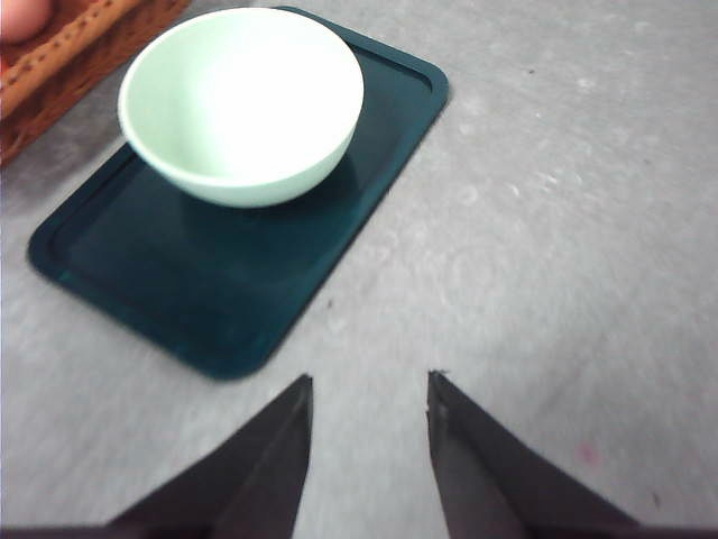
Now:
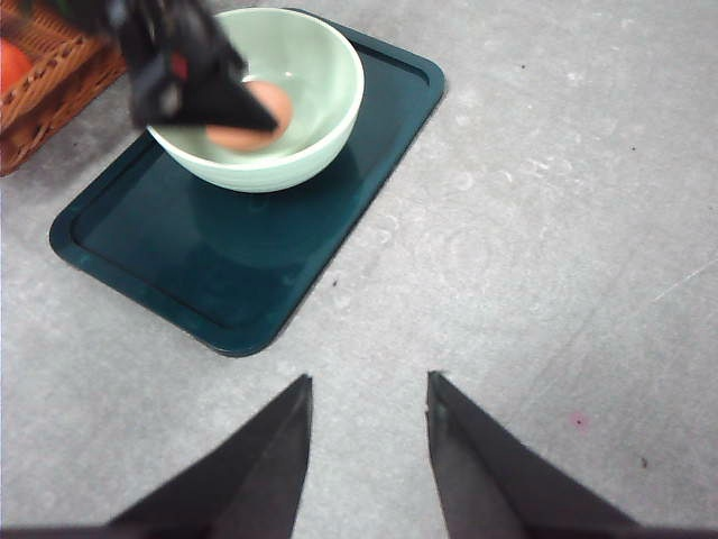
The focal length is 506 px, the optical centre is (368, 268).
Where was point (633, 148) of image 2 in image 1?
[647, 161]
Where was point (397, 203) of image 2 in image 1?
[397, 218]
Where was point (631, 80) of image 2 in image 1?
[644, 87]
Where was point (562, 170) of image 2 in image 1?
[572, 183]
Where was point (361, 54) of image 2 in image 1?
[360, 57]
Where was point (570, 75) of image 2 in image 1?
[581, 82]
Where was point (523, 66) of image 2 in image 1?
[531, 71]
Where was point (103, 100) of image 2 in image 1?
[86, 104]
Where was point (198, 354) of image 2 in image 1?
[183, 380]
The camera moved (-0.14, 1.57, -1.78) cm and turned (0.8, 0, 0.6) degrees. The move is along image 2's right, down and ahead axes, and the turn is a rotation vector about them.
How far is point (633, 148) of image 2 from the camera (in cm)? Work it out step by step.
Same point in image 1: (647, 161)
Lens distortion: small
Corrected for the turn = (647, 161) rotated by (-0.8, 0, -0.6) degrees = (645, 165)
Parallax in y = 165 − 148 = 17 px
Pixels from centre = 165 − 268 = -103 px
Depth = (focal length × move down − pixels from centre × move ahead) ÷ parallax = (506 × 1.57 − (-103) × (-1.78)) ÷ 17 = (794.42 − 183.34) ÷ 17 = 611.08 ÷ 17 = 35.9 cm
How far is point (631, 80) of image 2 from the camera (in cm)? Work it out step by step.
Same point in image 1: (644, 87)
Lens distortion: small
Corrected for the turn = (644, 87) rotated by (-0.8, 0, -0.6) degrees = (641, 92)
Parallax in y = 92 − 80 = 12 px
Pixels from centre = 92 − 268 = -176 px
Depth = (focal length × move down − pixels from centre × move ahead) ÷ parallax = (506 × 1.57 − (-176) × (-1.78)) ÷ 12 = (794.42 − 313.28) ÷ 12 = 481.14 ÷ 12 = 40.1 cm
